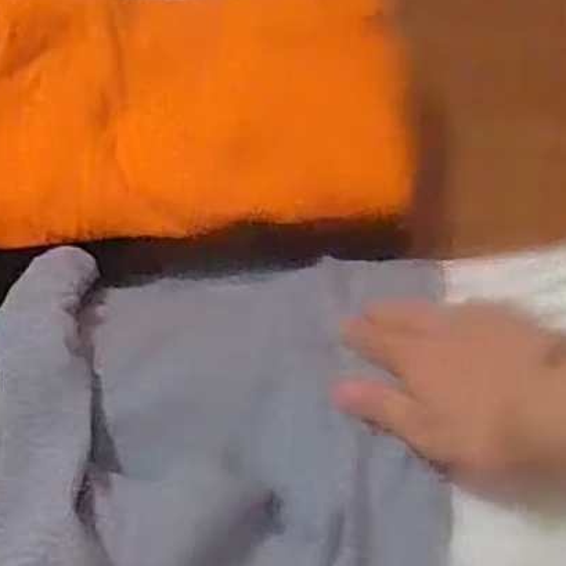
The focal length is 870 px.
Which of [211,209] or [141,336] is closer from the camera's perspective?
[141,336]

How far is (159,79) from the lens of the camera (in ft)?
1.924

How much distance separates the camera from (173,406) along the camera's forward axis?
46.0 cm

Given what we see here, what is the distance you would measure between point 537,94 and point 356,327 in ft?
1.175

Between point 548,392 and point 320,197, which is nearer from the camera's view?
point 548,392

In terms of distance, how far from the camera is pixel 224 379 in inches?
18.47

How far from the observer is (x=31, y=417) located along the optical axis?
0.415m

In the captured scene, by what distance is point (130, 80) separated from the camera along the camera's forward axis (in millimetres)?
582

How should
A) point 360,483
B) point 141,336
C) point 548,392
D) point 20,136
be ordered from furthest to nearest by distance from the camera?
point 20,136, point 141,336, point 360,483, point 548,392

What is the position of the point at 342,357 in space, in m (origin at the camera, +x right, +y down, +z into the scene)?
(0.031, 0.040, 0.462)

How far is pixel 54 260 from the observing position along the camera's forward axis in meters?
0.549

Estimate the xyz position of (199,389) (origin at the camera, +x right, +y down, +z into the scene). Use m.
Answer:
(-0.045, 0.057, 0.466)

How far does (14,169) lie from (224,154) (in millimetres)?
137

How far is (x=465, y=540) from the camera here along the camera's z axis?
15.38 inches

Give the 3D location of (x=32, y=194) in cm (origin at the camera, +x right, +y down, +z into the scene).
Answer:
(-16.2, -5.7, 56.4)

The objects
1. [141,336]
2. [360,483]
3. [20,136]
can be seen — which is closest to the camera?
[360,483]

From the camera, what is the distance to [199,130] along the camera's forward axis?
0.587 meters

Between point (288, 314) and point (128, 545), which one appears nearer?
point (128, 545)

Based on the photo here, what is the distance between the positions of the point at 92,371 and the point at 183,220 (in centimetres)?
15.1

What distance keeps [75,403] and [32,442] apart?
3.5 centimetres

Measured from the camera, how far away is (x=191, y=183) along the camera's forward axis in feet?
1.909

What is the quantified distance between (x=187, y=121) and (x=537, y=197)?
0.936 ft

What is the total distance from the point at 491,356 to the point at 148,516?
6.99 inches
